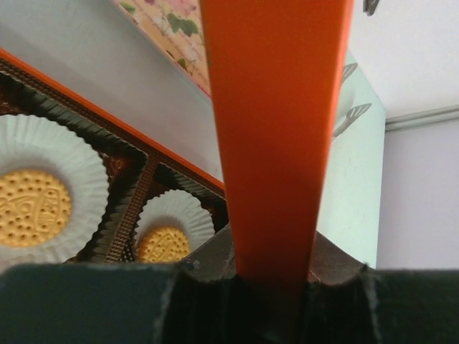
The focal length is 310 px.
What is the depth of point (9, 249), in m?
0.18
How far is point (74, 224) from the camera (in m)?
0.21
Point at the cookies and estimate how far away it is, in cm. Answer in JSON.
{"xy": [23, 208], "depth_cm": 19.0}
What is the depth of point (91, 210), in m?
0.22
